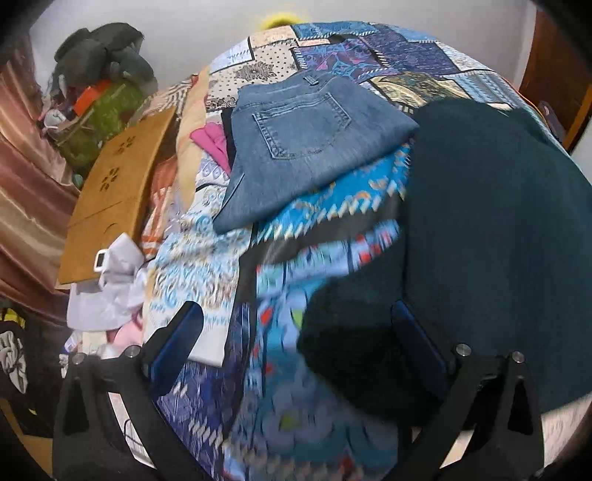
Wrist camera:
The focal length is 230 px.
The brown cardboard box near <111, 192> sits 39.0 cm from the camera.
Of the spot at <387, 204> and the spot at <323, 206>, the one nearer the lens is the spot at <387, 204>.
The distance from the camera to the spot at <275, 257> comes out to 20.8 cm.
The distance from the camera to the spot at <229, 51> comes out to 46.8 cm.
Taking the spot at <241, 331> as the reference, the spot at <144, 208> is farther away by 18.8 cm.
The distance from the camera to the spot at <404, 57> is 38.2 cm.
